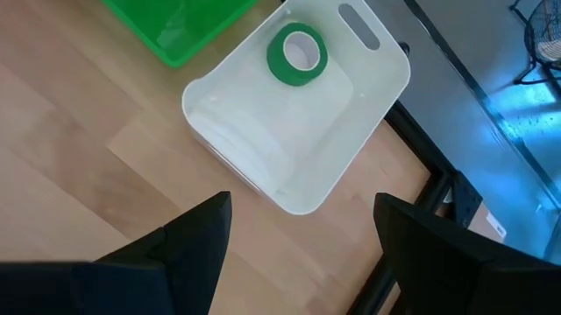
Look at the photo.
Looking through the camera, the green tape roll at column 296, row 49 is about 30.0 centimeters away.
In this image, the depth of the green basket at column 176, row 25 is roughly 27.4 centimeters.
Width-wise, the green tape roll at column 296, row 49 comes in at 6.3 centimeters.
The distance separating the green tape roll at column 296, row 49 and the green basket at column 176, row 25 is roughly 12.1 centimeters.
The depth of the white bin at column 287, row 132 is 31.1 centimeters.
